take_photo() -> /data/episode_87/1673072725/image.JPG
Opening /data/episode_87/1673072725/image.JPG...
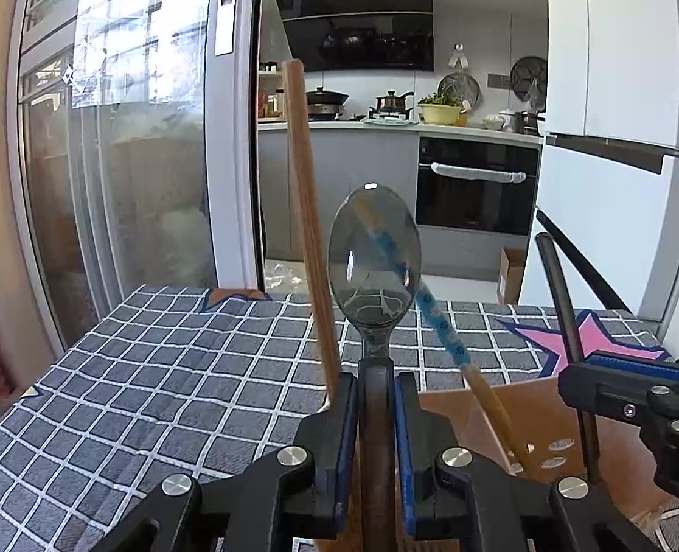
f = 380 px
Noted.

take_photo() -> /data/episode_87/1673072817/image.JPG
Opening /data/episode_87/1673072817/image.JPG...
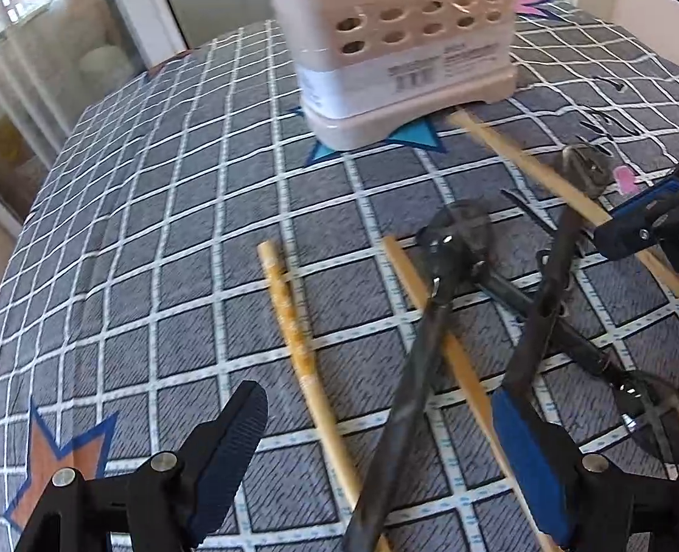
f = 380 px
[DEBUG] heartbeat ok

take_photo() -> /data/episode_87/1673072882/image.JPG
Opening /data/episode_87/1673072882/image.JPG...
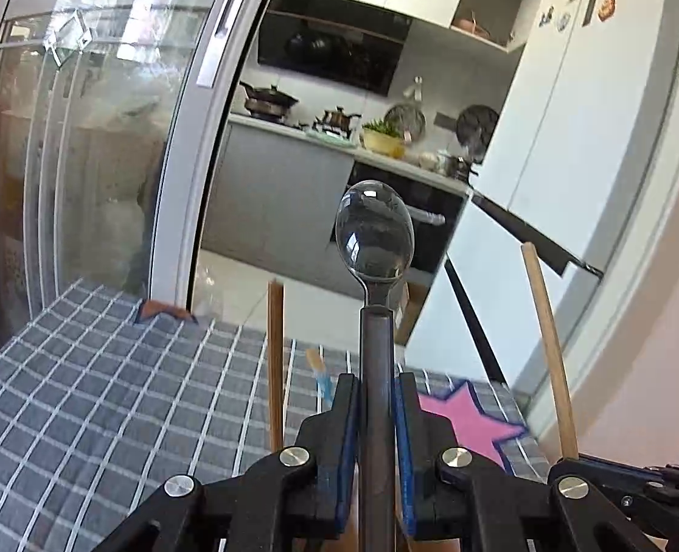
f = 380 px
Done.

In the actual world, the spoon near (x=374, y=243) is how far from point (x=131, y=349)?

About 42.9 centimeters.

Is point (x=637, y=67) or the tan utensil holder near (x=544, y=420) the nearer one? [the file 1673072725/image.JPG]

The closer one is the tan utensil holder near (x=544, y=420).

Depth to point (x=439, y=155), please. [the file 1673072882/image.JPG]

Point (x=439, y=155) sits about 209.3 centimeters away.

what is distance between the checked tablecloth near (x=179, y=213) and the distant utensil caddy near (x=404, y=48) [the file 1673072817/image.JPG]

17.7 centimeters or so.

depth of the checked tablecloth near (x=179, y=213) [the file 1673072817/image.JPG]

Its depth is about 23.8 centimeters.

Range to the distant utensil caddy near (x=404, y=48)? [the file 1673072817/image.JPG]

That's 18.5 centimeters.

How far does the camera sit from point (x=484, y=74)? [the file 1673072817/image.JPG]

Around 21.5 centimeters.

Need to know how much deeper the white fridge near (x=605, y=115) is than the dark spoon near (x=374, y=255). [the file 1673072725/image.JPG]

48.1 centimeters, approximately.

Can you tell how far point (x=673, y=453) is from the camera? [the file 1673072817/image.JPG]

9.2 centimeters, roughly.

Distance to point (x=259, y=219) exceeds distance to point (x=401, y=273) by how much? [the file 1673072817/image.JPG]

Roughly 4.4 centimeters farther from the camera.

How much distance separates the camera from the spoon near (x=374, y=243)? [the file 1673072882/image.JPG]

I'd say 13.9 centimeters.

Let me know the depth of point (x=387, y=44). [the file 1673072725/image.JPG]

192.8 centimeters, roughly.

